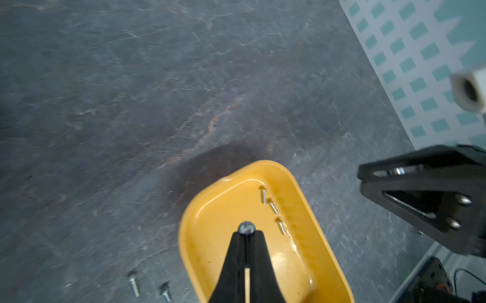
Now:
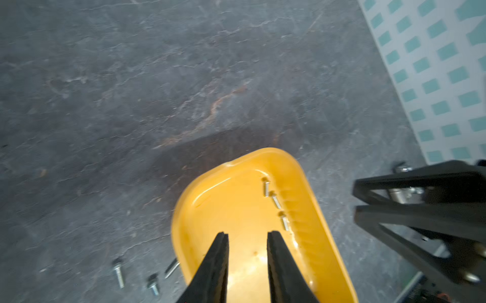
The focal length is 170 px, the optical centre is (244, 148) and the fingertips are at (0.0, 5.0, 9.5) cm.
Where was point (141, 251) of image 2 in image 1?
[152, 263]
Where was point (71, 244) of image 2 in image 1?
[91, 260]
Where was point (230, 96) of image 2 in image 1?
[226, 113]
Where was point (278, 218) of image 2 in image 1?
[275, 224]
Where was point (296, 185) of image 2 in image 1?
[290, 192]
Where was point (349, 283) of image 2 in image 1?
[344, 279]
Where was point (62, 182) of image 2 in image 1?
[80, 205]
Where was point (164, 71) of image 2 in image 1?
[164, 96]
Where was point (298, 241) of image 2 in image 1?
[296, 243]
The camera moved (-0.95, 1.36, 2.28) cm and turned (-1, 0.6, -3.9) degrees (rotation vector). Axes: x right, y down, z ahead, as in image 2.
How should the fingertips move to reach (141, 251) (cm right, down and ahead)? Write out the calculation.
Same point in image 1: (152, 263)
Lens distortion: small
Corrected for the turn = (152, 263) rotated by (1, -0.6, 3.9) degrees = (143, 253)
Parallax in x = 143 − 141 = 2 px, too small to triangulate
Depth by eye ≈ 19.8 cm
Right of the camera ≈ -12.0 cm
Down from the camera ≈ 11.4 cm
Offset = (right, down, depth) − fingertips = (-12.0, 11.4, 19.8) − (0.0, 5.0, 9.5) = (-12.0, 6.4, 10.3) cm
Between the fingers? no
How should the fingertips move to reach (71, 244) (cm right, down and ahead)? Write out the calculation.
Same point in image 1: (91, 260)
Lens distortion: small
Corrected for the turn = (91, 260) rotated by (1, -0.6, 3.9) degrees = (82, 246)
Parallax in x = 82 − 71 = 11 px
Pixels from centre = 82 − 244 = -162 px
Depth = (focal length × move right − pixels from centre × move ahead) / parallax = (170 × (-0.95) − (-162) × 2.28) / 11 = (-161.5 − (-369.36)) / 11 = 207.86 / 11 = 18.9 cm
Right of the camera ≈ -19.3 cm
Down from the camera ≈ 10.1 cm
Offset = (right, down, depth) − fingertips = (-19.3, 10.1, 18.9) − (0.0, 5.0, 9.5) = (-19.3, 5.1, 9.4) cm
Between the fingers? no
